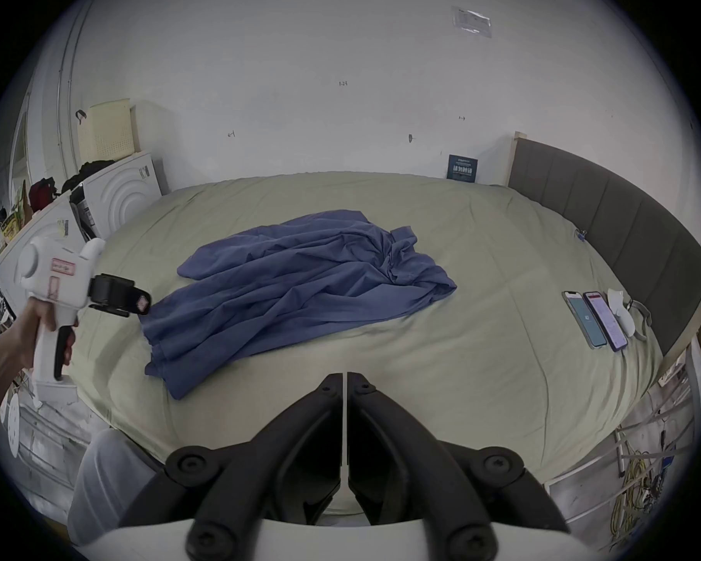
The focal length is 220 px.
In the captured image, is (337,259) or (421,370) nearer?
(421,370)

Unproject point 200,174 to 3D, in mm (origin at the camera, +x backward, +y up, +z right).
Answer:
(-1086, 690, -957)

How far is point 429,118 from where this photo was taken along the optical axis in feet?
2.856

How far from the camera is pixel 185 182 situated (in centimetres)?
111.2

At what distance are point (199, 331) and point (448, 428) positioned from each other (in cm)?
32.5

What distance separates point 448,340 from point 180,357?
1.173 ft

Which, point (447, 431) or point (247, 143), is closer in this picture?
point (447, 431)

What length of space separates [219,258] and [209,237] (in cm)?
18.2

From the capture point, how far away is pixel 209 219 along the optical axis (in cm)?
56.1

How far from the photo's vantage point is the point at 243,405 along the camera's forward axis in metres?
0.198

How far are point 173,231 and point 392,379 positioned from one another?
2.340ft

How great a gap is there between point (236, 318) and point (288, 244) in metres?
0.154

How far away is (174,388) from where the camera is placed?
0.189 metres

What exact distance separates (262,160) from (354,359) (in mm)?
1220

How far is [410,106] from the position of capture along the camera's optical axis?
845 mm

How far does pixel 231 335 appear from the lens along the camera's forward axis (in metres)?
0.245

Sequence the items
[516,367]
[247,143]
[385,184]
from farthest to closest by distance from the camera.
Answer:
[247,143]
[385,184]
[516,367]

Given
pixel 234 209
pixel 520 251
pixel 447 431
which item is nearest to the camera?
pixel 447 431

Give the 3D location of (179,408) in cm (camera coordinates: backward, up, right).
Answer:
(-18.0, -15.5, -20.6)

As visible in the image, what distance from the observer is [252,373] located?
0.228m

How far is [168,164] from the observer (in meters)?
1.016

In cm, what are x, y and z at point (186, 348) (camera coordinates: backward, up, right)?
(-22.5, -8.8, -21.5)

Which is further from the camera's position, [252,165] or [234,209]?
[252,165]
